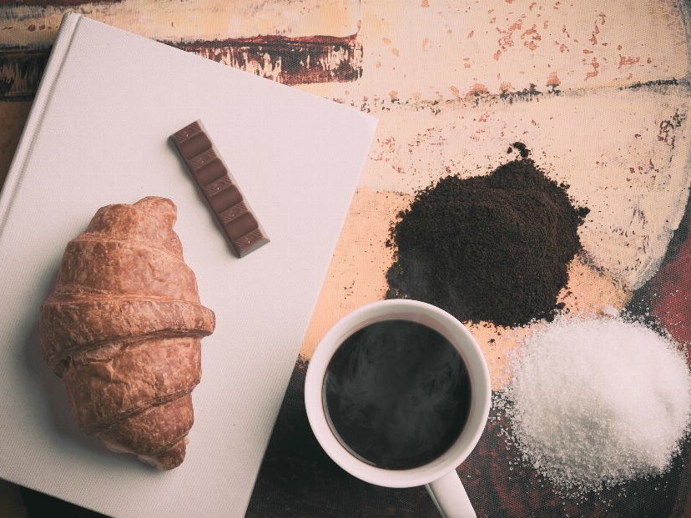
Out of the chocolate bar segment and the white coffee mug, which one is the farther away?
The chocolate bar segment is further away.

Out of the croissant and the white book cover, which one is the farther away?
The white book cover is further away.

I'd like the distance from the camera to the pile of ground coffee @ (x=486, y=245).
The depth is 35.0 centimetres.

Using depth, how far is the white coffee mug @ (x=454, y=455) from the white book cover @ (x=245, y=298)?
Around 13.5 centimetres.

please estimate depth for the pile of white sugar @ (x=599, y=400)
It's 34.6 centimetres away.

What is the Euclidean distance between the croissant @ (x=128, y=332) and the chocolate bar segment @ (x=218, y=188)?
roughly 9.6 centimetres

